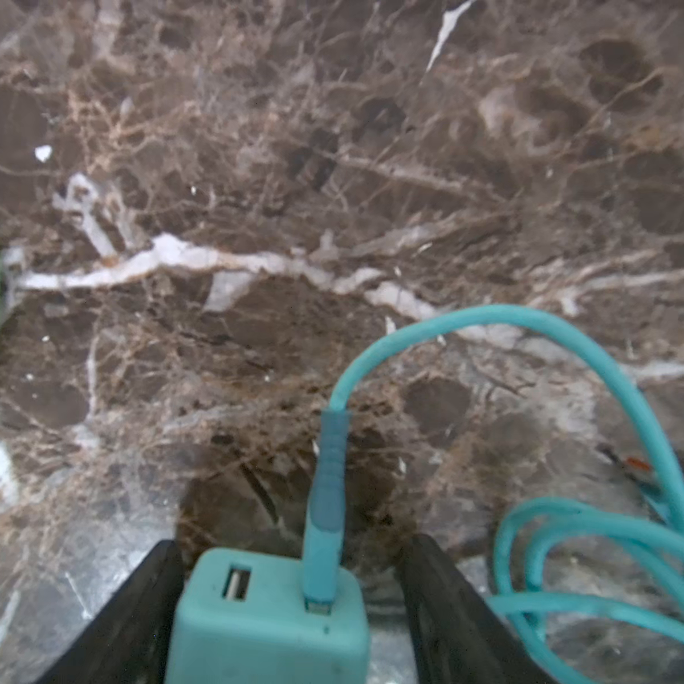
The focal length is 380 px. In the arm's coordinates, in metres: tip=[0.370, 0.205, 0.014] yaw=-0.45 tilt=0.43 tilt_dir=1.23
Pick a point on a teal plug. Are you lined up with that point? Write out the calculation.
Teal plug: pixel (256, 622)
Spot straight below the gripper: (295, 558)
Error right in the image ≈ -0.005 m
Error up in the image ≈ 0.002 m
Image right, in the arm's axes = (cos(yaw), sin(yaw)) = (cos(-0.45), sin(-0.45)) = (0.900, -0.435)
Image up, in the arm's axes = (-sin(yaw), cos(yaw)) = (0.435, 0.900)
Move = error right * image right + error up * image up = -0.005 * (0.900, -0.435) + 0.002 * (0.435, 0.900) = (-0.004, 0.004) m
New position = tip + move = (0.370, 0.205) + (-0.004, 0.004) = (0.366, 0.209) m
Length of the move = sqrt((-0.004)^2 + 0.004^2) = 0.006 m
Lined up (within 0.02 m)? 0.006 < 0.02, so yes
